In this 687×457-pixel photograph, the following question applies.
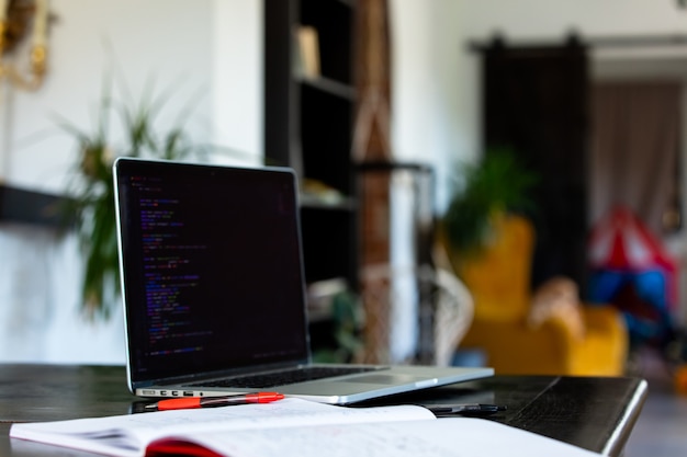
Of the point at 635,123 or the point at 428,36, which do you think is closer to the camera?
the point at 428,36

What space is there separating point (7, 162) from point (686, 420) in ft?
11.8

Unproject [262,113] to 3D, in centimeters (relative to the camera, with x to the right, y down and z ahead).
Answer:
(-25, -35, 328)

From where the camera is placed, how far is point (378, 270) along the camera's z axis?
547 cm

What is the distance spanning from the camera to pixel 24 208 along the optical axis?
259cm

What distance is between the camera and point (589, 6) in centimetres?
738

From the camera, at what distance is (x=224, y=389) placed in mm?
1083

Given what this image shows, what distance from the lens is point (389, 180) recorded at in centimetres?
561

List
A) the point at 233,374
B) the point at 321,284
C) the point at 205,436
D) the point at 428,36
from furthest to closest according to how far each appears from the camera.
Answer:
the point at 428,36 > the point at 321,284 > the point at 233,374 > the point at 205,436

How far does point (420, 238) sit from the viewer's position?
5184 mm

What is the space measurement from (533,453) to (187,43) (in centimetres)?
250

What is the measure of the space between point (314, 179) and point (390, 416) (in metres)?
3.10

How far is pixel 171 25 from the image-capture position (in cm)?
306

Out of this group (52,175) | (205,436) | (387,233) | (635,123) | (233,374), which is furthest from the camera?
(635,123)

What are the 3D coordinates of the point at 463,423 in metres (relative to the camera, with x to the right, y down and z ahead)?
(0.09, 0.15, 0.83)

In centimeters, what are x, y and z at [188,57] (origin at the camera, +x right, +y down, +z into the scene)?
(-44, -49, 306)

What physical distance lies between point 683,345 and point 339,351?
13.9 feet

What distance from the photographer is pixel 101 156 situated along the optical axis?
2584 millimetres

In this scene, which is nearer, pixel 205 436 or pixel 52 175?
pixel 205 436

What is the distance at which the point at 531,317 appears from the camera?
17.2 ft

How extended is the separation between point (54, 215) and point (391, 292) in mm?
3040

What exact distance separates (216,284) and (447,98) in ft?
19.7

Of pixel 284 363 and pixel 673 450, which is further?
pixel 673 450
